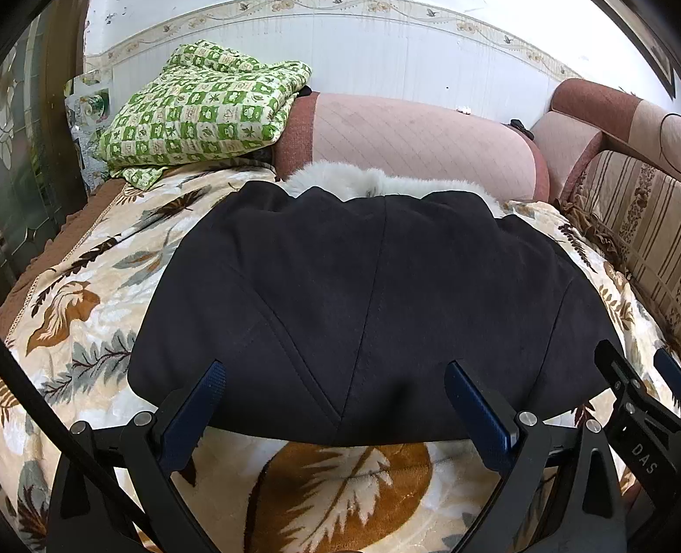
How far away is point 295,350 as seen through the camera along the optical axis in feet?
0.483

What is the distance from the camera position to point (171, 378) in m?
0.143

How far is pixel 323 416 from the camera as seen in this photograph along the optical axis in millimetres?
137

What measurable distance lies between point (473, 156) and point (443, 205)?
468 mm

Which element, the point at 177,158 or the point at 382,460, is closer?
the point at 382,460

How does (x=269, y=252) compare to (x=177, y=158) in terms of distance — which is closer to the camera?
(x=269, y=252)

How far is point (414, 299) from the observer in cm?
15.9

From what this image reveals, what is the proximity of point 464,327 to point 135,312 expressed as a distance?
0.301 m

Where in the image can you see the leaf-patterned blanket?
[89, 299]

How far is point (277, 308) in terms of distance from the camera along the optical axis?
0.532 feet

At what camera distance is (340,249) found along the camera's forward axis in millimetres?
178

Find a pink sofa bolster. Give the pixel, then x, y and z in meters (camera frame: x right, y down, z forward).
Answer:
(416,138), at (0.179, -0.325, 0.553)

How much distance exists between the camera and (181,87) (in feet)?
1.393

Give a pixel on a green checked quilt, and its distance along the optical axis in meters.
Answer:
(203, 107), 0.415 meters

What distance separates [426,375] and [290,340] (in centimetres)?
8.0

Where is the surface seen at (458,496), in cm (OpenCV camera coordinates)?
(8.5, 15.4, 12.8)

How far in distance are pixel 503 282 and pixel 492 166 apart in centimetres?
56.0

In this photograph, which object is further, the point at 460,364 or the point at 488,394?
the point at 460,364

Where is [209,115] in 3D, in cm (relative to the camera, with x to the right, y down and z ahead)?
(-25.9, -32.5, 42.1)

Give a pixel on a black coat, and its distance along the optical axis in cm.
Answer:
(360, 299), 15.8 cm

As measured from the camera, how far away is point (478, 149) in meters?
0.563
